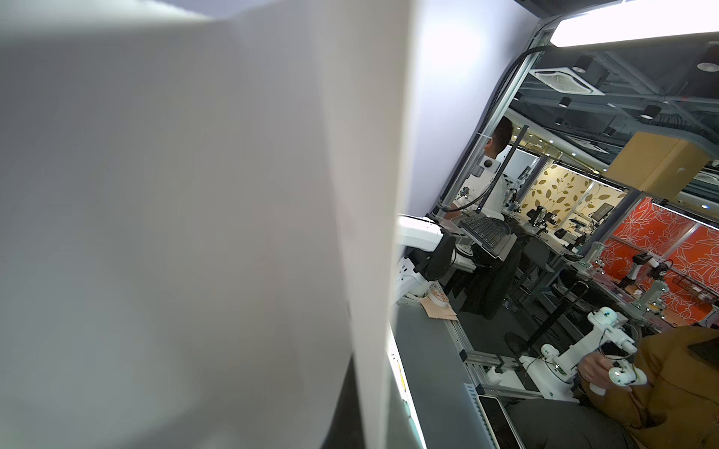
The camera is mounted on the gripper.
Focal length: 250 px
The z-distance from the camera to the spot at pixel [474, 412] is 71.7 centimeters.
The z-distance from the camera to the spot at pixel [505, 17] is 65.2 centimeters.
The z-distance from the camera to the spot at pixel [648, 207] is 254.6 centimeters.
